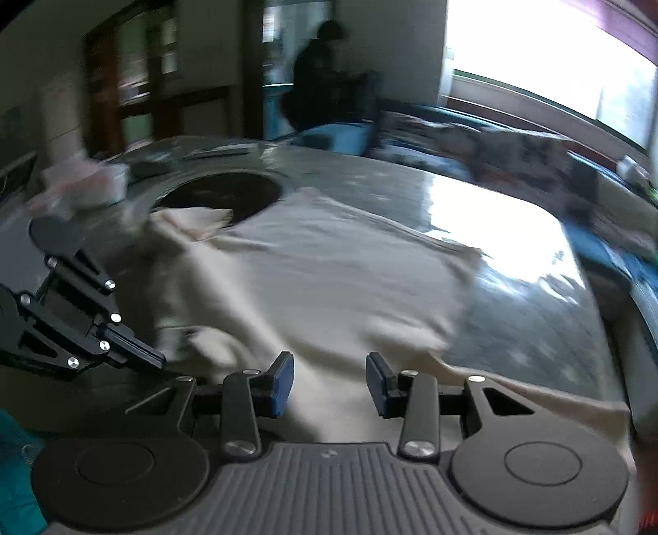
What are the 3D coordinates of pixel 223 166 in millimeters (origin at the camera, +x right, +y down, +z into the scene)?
(-228, -257, 583)

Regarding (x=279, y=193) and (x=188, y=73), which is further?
(x=188, y=73)

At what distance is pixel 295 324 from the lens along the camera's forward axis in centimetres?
26.5

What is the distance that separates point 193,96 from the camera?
2.041 m

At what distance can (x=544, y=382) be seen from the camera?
226mm

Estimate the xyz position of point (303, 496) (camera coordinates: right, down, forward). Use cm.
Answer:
(-0.5, 3.6, 4.4)

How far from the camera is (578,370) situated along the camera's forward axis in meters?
0.234

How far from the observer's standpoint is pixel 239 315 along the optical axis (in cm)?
24.8

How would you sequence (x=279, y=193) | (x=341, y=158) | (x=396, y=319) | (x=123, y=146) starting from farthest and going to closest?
1. (x=123, y=146)
2. (x=341, y=158)
3. (x=279, y=193)
4. (x=396, y=319)

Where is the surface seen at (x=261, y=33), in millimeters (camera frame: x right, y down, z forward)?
(-569, -2067, 1794)

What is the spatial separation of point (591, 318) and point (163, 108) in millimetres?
3127

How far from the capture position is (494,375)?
0.227m

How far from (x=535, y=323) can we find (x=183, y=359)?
0.350 meters

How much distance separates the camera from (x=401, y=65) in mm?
1572

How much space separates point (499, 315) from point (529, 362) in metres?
0.066

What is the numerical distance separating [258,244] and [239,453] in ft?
1.033

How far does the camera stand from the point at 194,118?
220.3cm

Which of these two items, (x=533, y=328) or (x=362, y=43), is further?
(x=362, y=43)

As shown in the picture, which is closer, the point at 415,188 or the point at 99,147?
the point at 415,188

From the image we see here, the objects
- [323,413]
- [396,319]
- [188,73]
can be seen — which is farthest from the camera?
[188,73]

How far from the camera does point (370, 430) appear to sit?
19.0 cm

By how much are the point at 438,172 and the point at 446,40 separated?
3.166ft

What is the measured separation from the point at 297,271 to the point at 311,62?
1.727 m
